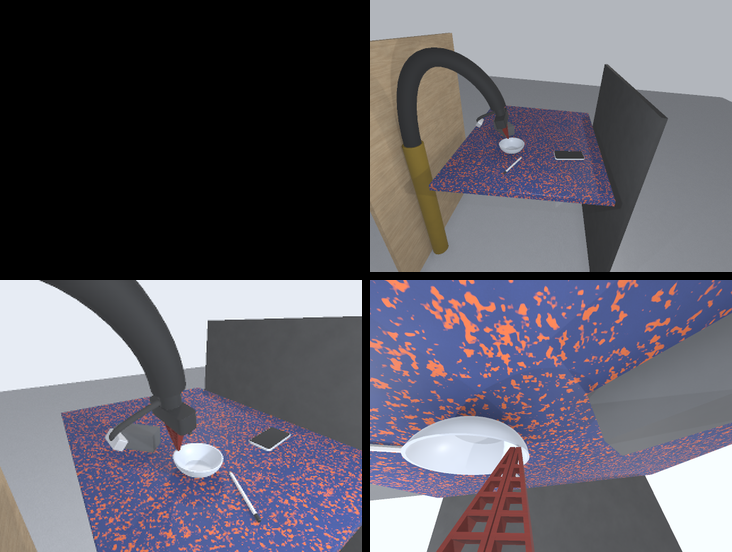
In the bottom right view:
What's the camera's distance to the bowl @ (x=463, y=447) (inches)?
7.5 in

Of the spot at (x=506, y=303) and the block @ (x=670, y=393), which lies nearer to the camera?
the spot at (x=506, y=303)

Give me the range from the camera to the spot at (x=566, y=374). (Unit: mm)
124 mm

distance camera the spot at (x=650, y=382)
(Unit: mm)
113 mm

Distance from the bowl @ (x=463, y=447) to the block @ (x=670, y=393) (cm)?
23.7 cm

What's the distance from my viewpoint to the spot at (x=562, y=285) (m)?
0.075 m

